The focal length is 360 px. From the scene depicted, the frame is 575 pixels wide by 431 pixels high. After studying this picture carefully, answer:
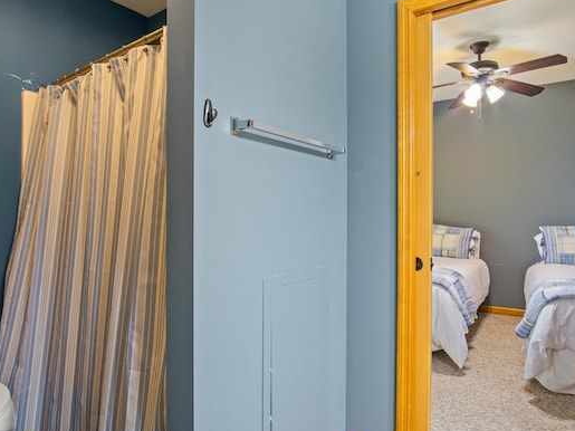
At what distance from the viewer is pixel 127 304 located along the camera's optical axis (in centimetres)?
139

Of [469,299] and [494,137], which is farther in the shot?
[494,137]

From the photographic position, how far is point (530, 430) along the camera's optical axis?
6.29 ft

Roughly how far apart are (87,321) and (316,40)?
62.3 inches

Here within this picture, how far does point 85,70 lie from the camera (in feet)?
5.94

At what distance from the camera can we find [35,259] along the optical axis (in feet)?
6.26

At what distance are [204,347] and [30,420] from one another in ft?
4.84

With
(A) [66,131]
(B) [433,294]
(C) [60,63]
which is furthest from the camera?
(B) [433,294]

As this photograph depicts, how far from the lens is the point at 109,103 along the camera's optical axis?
1580 mm

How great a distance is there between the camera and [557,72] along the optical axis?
3.64 metres

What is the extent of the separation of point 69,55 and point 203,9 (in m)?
1.63

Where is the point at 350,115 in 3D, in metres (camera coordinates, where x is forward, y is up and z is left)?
(1.77, 0.49, -0.31)

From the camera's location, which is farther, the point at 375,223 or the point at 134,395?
the point at 375,223

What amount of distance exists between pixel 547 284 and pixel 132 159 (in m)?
2.85

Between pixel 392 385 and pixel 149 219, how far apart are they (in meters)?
1.26

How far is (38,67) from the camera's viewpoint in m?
2.14

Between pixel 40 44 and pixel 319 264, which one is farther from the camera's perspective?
pixel 40 44

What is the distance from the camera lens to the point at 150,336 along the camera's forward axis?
4.22 ft

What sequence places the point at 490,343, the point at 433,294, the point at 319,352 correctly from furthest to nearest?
the point at 490,343 > the point at 433,294 > the point at 319,352

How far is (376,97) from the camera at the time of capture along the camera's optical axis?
1698mm

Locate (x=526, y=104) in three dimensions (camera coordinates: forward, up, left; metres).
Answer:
(4.08, 1.27, -2.73)

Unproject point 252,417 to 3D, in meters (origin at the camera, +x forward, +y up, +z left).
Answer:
(1.24, -0.69, 0.12)

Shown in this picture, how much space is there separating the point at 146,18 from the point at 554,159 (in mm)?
4233
